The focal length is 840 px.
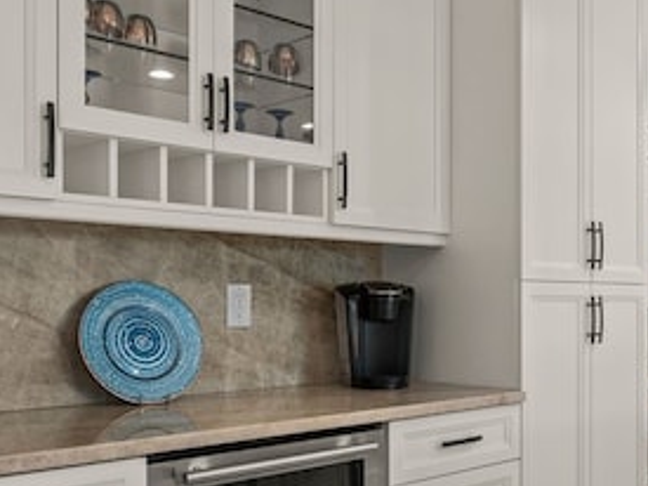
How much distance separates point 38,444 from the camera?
67.4 inches

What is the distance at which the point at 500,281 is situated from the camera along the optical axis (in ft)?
8.43

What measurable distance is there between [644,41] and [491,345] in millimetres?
1335

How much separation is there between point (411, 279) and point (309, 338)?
0.40 m

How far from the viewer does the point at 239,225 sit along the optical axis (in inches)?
90.9

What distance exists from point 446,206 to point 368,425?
906 mm

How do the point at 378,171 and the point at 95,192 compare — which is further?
the point at 378,171

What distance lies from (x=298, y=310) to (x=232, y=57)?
85 centimetres

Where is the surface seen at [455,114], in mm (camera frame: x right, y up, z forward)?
(439, 422, 2770)

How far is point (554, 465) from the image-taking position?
2572mm

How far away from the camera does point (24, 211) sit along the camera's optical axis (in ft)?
6.53

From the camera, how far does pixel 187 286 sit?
2549 millimetres

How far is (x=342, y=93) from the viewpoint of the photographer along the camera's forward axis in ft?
8.27

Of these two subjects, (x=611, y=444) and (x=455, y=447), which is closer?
(x=455, y=447)

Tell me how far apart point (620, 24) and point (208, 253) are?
1639 millimetres

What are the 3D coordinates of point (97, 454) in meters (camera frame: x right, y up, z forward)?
(-0.42, -0.41, 1.68)

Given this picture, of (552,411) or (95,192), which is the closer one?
(95,192)

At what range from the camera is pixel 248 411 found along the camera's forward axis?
2110 millimetres

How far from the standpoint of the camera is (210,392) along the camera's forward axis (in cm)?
254

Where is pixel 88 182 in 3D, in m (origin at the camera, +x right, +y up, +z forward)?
(-0.55, 0.14, 2.19)

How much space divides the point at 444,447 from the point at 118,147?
3.75 ft
